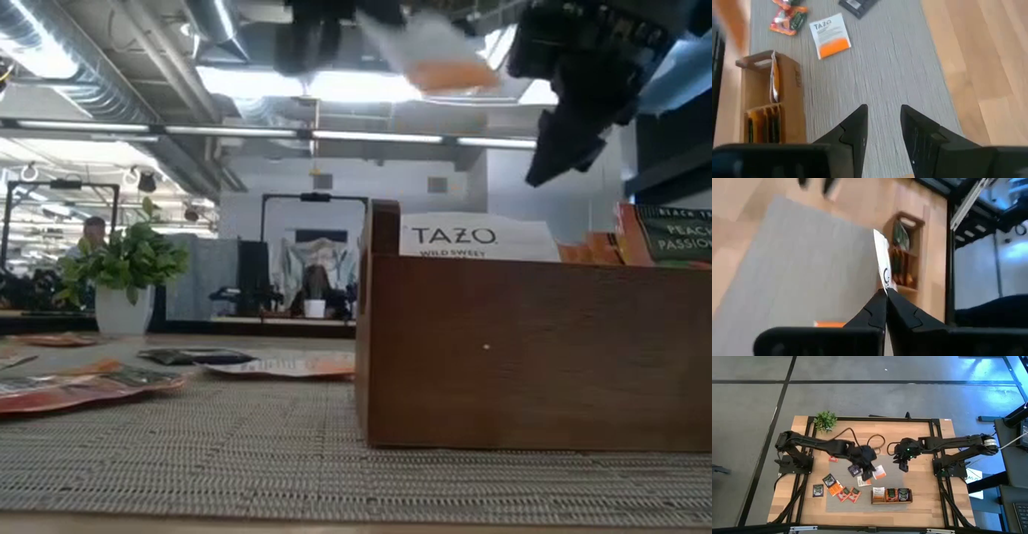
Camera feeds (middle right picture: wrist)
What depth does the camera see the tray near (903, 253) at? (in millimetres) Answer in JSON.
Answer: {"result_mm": 319}
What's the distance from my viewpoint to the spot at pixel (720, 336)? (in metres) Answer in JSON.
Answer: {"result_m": 0.223}
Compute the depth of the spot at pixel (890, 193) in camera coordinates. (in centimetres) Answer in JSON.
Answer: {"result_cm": 42.1}
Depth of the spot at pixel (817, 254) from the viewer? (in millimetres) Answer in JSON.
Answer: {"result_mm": 306}
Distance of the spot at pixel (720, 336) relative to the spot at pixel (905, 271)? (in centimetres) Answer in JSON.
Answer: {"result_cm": 30.6}
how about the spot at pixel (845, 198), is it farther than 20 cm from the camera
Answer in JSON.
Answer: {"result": true}
